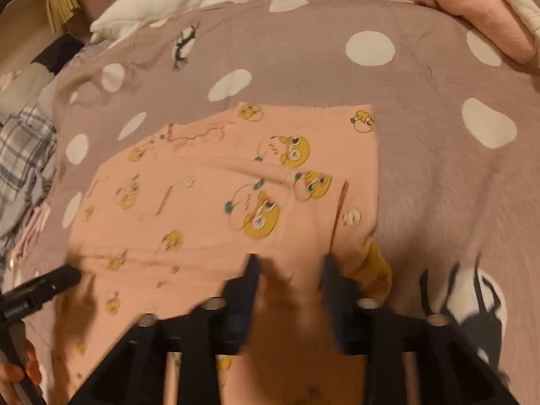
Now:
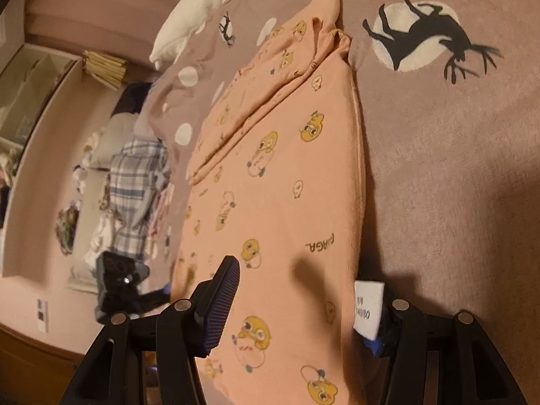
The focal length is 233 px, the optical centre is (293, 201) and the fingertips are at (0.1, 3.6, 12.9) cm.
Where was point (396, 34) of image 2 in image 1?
[448, 321]
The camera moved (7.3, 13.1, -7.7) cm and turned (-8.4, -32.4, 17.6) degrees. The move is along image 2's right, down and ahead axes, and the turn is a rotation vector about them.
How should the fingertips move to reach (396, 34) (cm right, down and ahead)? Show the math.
Same point in image 1: (448, 321)
Lens distortion: too large to triangulate
Estimated depth: about 11.3 cm
Right of the camera: about 6.8 cm
Down from the camera: about -11.0 cm
Offset = (right, down, depth) - fingertips = (6.8, -11.0, 11.3) - (0.1, 3.6, 12.9) = (6.7, -14.6, -1.6) cm
Between the fingers? no
